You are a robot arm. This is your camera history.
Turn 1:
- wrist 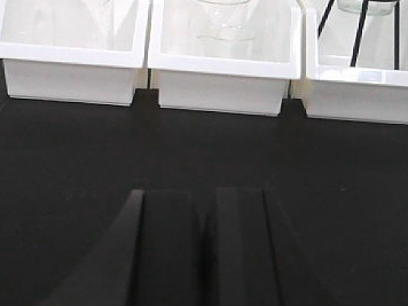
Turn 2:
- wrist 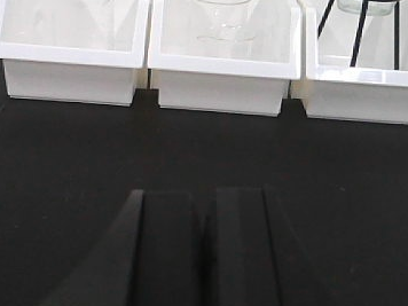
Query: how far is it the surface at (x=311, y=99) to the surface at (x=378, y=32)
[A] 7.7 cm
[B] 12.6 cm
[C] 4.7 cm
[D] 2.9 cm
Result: B
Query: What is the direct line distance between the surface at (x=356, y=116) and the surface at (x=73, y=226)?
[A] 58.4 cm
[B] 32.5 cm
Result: B
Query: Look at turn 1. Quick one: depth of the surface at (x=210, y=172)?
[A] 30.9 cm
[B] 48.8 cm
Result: B
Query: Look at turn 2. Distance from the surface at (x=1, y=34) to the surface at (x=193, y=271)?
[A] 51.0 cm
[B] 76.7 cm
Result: A
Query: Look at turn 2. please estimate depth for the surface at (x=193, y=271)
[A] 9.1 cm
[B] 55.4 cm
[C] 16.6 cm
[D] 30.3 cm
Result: A
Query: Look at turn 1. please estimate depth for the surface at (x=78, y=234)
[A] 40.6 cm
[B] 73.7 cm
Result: A
